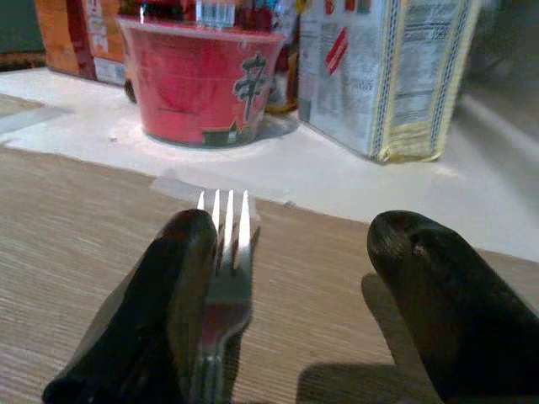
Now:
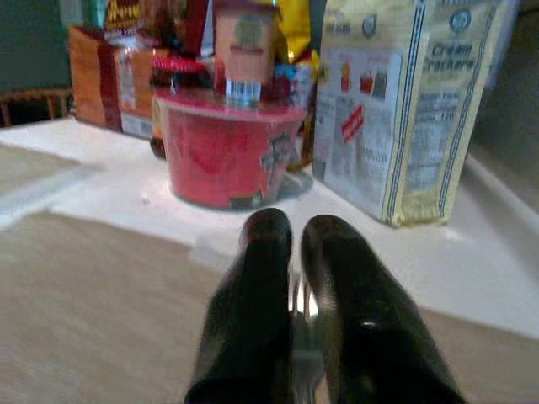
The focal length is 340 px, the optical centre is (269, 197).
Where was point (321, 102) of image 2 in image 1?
[304, 32]
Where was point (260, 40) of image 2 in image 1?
out of view
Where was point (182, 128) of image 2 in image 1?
[146, 52]
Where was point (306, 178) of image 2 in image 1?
[291, 121]
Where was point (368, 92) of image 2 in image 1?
[352, 9]
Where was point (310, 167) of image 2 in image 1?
[296, 110]
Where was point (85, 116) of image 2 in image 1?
[57, 65]
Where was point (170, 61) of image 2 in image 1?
out of view
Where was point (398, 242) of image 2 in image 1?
[385, 176]
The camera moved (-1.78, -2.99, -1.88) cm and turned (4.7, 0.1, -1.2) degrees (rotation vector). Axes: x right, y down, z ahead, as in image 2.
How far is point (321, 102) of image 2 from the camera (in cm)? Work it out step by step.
In image 1: (304, 32)
Lens distortion: small
Without the rotation = (304, 32) rotated by (-4.7, -0.1, 1.2) degrees = (305, 66)
Parallax in y = 66 - 102 = -36 px
Pixels from centre = 66 - 197 = -131 px
Depth = (focal length * move down - pixels from centre * move ahead) / parallax = (340 * (-2.99) - (-131) * (-1.88)) / (-36) = (-1016.6 - 246.28) / (-36) = -1262.88 / (-36) = 35.1 cm
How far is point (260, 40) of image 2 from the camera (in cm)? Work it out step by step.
In image 1: out of view, so can't triangulate
Depth: about 28.3 cm
